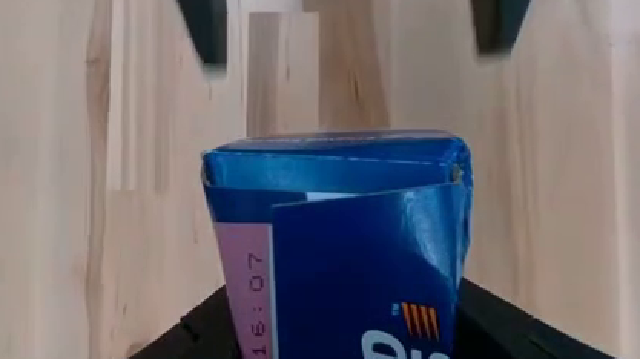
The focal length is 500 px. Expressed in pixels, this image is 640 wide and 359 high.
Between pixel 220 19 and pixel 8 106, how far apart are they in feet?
0.91

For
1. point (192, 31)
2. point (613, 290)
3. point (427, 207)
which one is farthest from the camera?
point (613, 290)

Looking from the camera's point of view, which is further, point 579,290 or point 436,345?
point 579,290

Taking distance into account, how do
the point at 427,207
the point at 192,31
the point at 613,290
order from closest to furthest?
the point at 427,207 < the point at 192,31 < the point at 613,290

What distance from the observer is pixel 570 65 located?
1.020ft

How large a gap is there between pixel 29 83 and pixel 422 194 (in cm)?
32.3

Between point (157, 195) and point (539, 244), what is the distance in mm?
234

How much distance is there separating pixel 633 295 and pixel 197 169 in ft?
0.90

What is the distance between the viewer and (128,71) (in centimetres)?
31.1

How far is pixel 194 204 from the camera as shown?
304 millimetres

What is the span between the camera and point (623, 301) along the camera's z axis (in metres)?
0.30

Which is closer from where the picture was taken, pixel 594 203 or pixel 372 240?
pixel 372 240

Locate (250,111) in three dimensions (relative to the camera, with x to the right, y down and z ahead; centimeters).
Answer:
(-4.3, -4.2, 30.9)

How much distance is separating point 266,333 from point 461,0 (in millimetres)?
296

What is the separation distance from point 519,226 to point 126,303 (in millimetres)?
244

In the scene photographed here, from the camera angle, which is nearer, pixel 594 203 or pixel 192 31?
pixel 192 31

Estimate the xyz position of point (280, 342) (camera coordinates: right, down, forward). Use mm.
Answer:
(-6, 22, 67)

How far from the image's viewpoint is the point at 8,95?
1.016 ft

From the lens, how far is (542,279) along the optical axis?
300 mm

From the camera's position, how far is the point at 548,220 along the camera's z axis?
11.93 inches

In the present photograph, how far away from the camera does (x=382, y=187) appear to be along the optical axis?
65 mm

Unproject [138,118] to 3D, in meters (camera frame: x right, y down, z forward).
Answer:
(-0.114, -0.038, 0.309)

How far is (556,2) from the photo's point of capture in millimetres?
314
